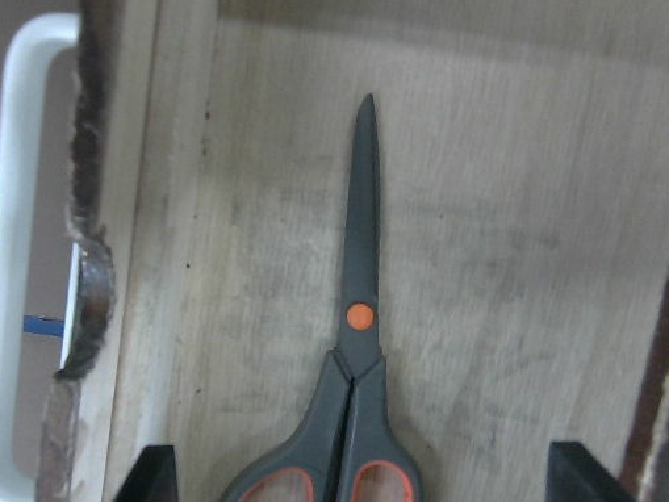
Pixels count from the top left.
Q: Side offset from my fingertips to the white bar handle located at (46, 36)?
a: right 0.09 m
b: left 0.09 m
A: b: left 0.09 m
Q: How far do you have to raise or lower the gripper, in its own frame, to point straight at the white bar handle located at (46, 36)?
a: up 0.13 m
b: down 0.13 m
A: a: up 0.13 m
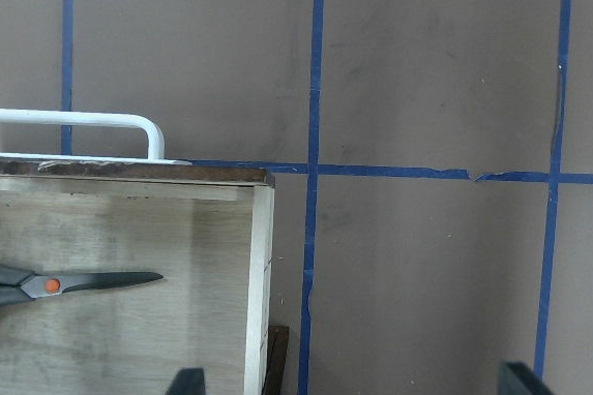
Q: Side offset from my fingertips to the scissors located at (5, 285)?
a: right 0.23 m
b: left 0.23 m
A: b: left 0.23 m
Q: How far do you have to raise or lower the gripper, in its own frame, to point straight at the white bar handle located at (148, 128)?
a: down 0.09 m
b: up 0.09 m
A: b: up 0.09 m
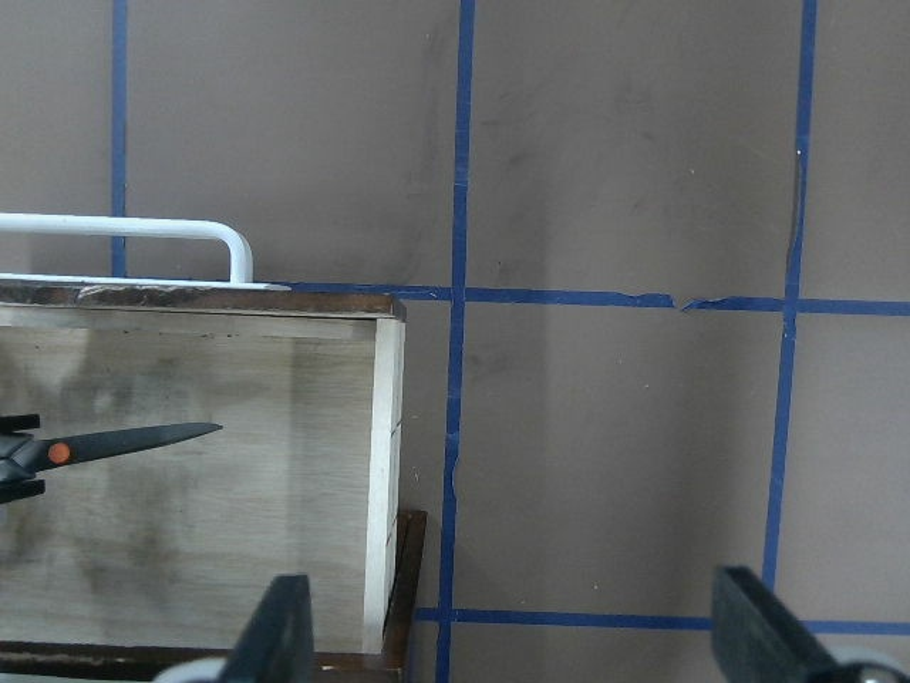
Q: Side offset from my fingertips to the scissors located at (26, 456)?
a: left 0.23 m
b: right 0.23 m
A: a: left 0.23 m
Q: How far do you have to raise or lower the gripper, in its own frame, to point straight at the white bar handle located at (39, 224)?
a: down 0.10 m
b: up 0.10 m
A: b: up 0.10 m
